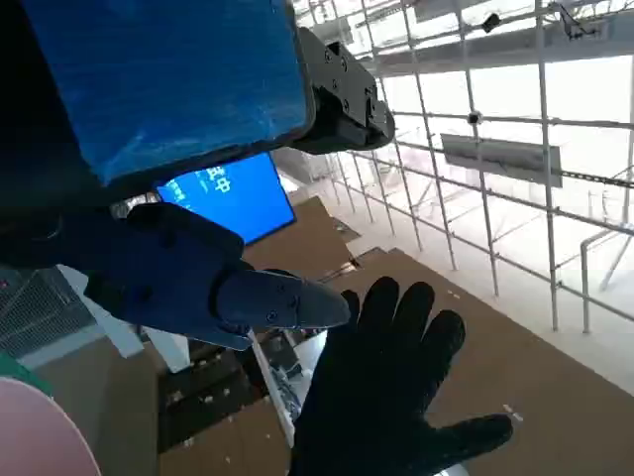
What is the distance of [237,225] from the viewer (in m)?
1.284

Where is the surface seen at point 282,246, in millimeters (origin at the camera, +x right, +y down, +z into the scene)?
(-325, 58, 3844)

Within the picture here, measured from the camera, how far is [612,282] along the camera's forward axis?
279.8 centimetres

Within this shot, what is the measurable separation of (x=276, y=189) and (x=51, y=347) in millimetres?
811

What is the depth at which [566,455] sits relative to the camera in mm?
1931

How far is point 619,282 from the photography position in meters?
2.763

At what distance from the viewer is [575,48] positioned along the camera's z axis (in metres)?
2.163

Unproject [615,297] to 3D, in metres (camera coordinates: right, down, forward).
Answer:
(2.166, 0.415, 2.777)

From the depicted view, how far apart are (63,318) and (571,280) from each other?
3275 mm

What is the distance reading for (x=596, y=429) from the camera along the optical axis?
2014 mm

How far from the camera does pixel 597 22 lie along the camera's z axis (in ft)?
6.631

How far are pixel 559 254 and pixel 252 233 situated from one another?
2.707m

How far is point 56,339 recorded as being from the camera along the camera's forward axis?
1.089 meters

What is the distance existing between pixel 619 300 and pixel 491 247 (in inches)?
40.60

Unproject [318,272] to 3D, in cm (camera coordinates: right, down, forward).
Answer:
(2.6, 31.3, 385.0)

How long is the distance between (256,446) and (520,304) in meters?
2.400

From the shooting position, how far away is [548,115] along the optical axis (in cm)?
257.8
